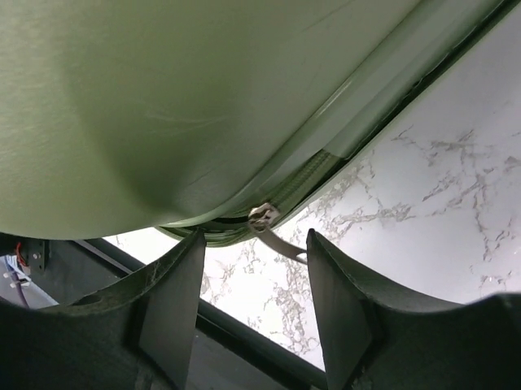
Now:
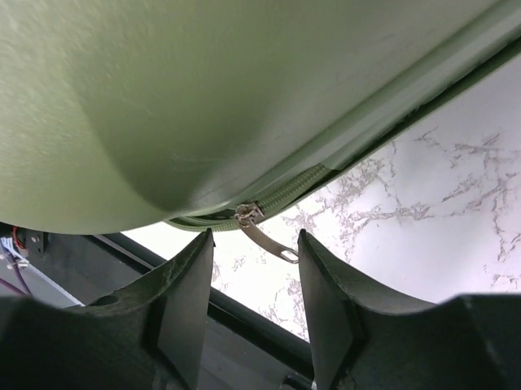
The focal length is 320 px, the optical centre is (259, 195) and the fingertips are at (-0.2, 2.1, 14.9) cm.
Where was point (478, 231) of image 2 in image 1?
[460, 229]
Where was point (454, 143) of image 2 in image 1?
[430, 141]
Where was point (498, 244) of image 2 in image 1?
[482, 243]
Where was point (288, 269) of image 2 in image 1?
[276, 277]
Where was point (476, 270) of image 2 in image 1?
[463, 271]
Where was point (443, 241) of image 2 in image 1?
[427, 242]
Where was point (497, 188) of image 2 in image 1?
[476, 184]
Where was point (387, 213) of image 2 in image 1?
[370, 215]
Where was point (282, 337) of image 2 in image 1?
[273, 352]
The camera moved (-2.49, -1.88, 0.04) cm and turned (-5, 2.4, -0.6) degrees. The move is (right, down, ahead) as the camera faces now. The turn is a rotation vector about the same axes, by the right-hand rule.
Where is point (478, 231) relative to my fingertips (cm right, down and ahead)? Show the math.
In image 1: (460, 229)
Lens distortion: small
With the camera's turn undone = (460, 229) rotated by (5, -2.4, 0.6) degrees = (441, 202)
Disparity in x = 441 − 478 = -37 px
Pixels from centre = 441 − 259 = 182 px
Depth = (focal length × move right − pixels from centre × move ahead) ÷ disparity = (320 × (-2.49) − 182 × 0.04) ÷ (-37) = (-796.8 − 7.28) ÷ (-37) = -804.08 ÷ (-37) = 21.7 cm
Right of the camera ≈ 15.1 cm
Down from the camera ≈ 2.4 cm
Offset = (right, down, depth) − fingertips = (15.1, 2.4, 21.7) − (-0.2, 2.1, 14.9) = (15.3, 0.3, 6.8) cm
Is that point where the fingertips would close? no
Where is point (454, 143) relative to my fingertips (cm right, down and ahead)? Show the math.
In image 1: (430, 141)
Lens distortion: small
With the camera's turn undone = (430, 141) rotated by (5, -2.4, 0.6) degrees = (417, 115)
Disparity in x = 417 − 454 = -37 px
Pixels from centre = 417 − 259 = 158 px
Depth = (focal length × move right − pixels from centre × move ahead) ÷ disparity = (320 × (-2.49) − 158 × 0.04) ÷ (-37) = (-796.8 − 6.32) ÷ (-37) = -803.12 ÷ (-37) = 21.7 cm
Right of the camera ≈ 13.5 cm
Down from the camera ≈ -3.6 cm
Offset = (right, down, depth) − fingertips = (13.5, -3.6, 21.7) − (-0.2, 2.1, 14.9) = (13.7, -5.7, 6.8) cm
Is that point where the fingertips would close? no
